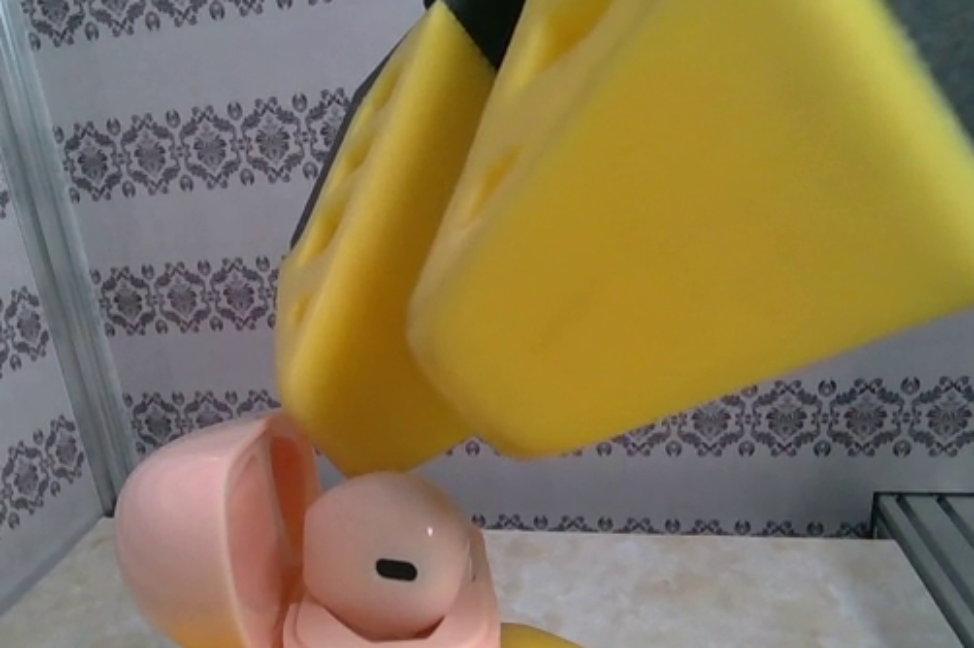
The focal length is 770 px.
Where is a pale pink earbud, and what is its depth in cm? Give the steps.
Pixel: (387, 544)
Edges: (303, 556), (468, 556)
Size in pixels = 468 - 303 = 165 px
Physical size ≈ 1.5 cm
Depth = focal length · physical size / size in pixels = 770 · 1.5 / 165 = 7.0 cm
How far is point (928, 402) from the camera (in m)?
0.60
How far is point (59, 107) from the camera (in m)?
0.69
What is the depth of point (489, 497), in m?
0.73
